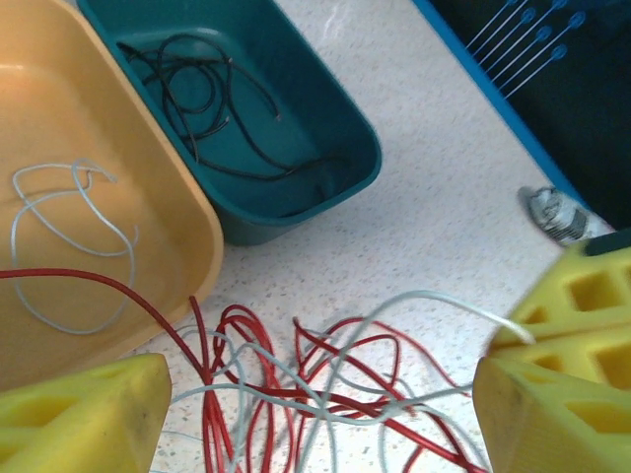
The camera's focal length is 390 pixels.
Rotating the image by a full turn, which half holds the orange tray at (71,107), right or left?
left
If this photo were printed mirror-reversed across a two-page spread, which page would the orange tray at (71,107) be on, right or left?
right
